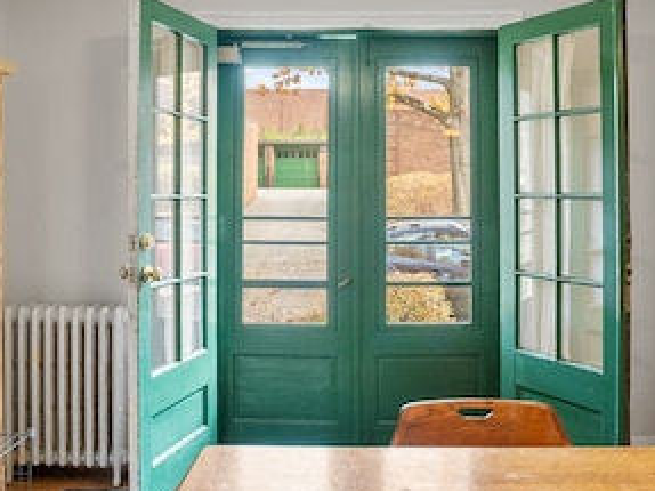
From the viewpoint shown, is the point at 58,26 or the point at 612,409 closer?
the point at 612,409

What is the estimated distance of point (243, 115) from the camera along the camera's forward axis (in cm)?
342

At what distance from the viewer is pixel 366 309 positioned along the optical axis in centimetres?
343

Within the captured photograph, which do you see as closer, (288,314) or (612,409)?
(612,409)

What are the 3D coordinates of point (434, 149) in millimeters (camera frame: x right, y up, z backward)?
(542, 483, -3394)

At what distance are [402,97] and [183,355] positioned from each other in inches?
63.9

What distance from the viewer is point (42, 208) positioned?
3.37 metres

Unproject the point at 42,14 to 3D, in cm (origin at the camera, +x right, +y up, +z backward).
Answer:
(-139, 113, -337)

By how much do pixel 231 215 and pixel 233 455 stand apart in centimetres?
214

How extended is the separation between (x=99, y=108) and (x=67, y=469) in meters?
1.74

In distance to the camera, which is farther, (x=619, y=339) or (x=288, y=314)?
(x=288, y=314)

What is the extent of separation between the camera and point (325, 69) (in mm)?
3404

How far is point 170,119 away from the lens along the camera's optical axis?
118 inches

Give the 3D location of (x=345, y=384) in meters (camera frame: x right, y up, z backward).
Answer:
(0.10, -0.70, -3.46)

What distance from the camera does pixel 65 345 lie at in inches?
124

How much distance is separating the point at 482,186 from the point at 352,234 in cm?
69

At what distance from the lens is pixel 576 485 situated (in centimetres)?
124

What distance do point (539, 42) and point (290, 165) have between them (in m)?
1.32

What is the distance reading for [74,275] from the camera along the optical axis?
335cm

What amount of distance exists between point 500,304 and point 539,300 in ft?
0.86

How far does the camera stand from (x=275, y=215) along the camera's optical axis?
3.46 m
